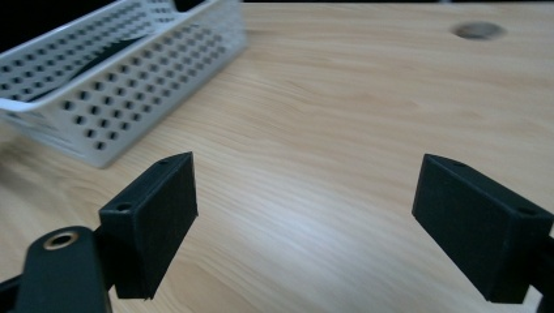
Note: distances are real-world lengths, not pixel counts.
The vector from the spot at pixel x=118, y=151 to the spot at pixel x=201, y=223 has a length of 0.140 metres.
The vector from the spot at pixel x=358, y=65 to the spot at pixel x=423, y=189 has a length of 0.262 metres.
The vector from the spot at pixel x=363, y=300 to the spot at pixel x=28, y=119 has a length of 0.319 metres.
